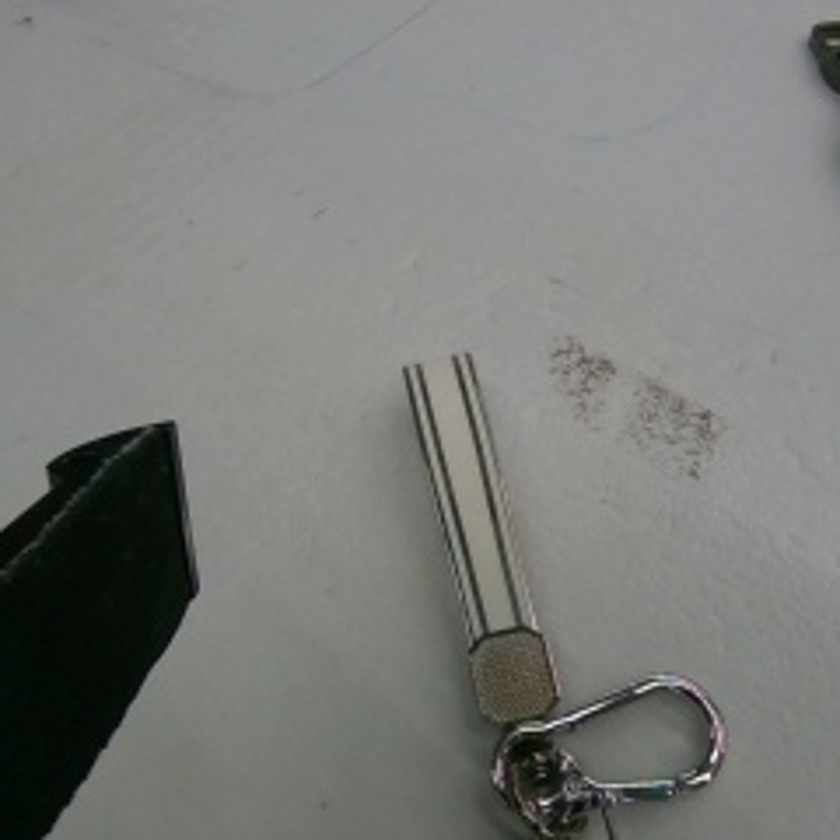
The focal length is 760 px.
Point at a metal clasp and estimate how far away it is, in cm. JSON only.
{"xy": [554, 796], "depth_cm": 13.8}
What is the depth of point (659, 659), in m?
0.156
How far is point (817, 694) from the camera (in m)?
0.150
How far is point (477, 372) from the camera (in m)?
0.205
